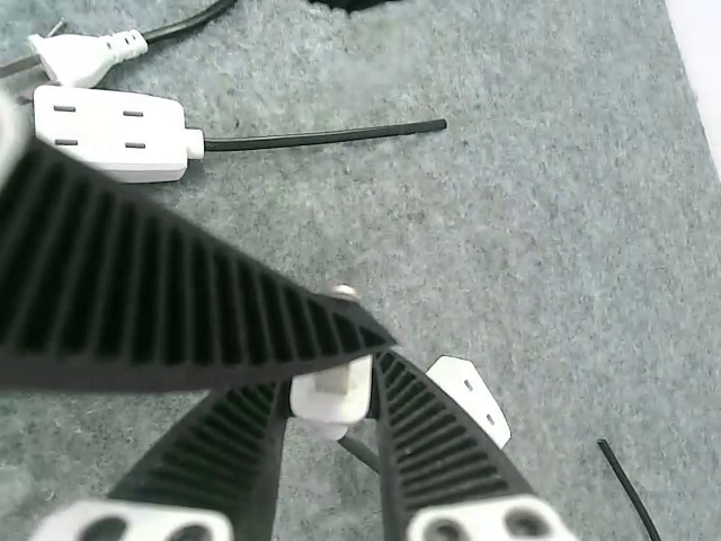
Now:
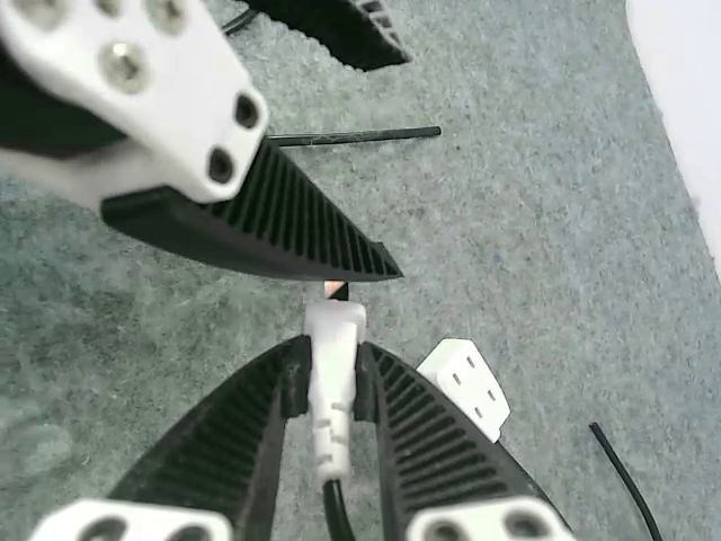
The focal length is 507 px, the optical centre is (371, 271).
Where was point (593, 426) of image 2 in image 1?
[601, 443]
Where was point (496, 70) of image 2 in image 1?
[511, 52]
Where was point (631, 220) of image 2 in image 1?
[655, 217]
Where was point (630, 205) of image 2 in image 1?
[655, 201]
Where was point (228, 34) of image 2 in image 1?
[207, 21]
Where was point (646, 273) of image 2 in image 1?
[669, 275]
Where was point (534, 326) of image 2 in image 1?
[542, 337]
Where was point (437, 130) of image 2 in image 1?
[442, 123]
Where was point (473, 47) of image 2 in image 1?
[487, 27]
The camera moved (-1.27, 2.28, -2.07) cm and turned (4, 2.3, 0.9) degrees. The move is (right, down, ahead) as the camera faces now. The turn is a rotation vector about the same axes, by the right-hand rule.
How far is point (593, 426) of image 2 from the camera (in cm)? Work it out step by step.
In image 1: (601, 443)
Lens distortion: small
With the camera's turn undone = (601, 443) rotated by (-4, -2.3, -0.9) degrees = (585, 477)
Disparity in y = 477 - 426 = 51 px
Pixels from centre = 477 - 271 = 206 px
Depth = (focal length * move down - pixels from centre * move ahead) / disparity = (507 * 2.28 - 206 * (-2.07)) / 51 = (1155.96 - (-426.42)) / 51 = 1582.38 / 51 = 31.0 cm
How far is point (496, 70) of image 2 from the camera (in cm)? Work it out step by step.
In image 1: (511, 52)
Lens distortion: small
With the camera's turn undone = (511, 52) rotated by (-4, -2.3, -0.9) degrees = (483, 93)
Disparity in y = 93 - 70 = 23 px
Pixels from centre = 93 - 271 = -178 px
Depth = (focal length * move down - pixels from centre * move ahead) / disparity = (507 * 2.28 - (-178) * (-2.07)) / 23 = (1155.96 - 368.46) / 23 = 787.5 / 23 = 34.2 cm
